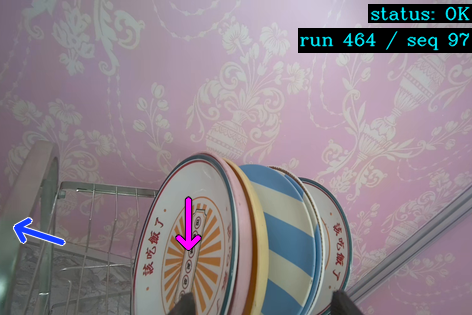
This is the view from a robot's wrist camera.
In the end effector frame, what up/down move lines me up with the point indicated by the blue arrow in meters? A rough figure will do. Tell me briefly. Roughly 0.01 m up.
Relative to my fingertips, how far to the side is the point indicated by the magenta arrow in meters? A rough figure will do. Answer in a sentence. It comes to 0.08 m to the left.
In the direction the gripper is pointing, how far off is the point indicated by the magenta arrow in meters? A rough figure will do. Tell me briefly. Around 0.11 m to go.
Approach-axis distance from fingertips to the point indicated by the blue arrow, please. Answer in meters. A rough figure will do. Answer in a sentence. The point indicated by the blue arrow is 0.04 m ahead.
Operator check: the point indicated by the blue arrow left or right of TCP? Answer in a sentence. It's left for the point indicated by the blue arrow.
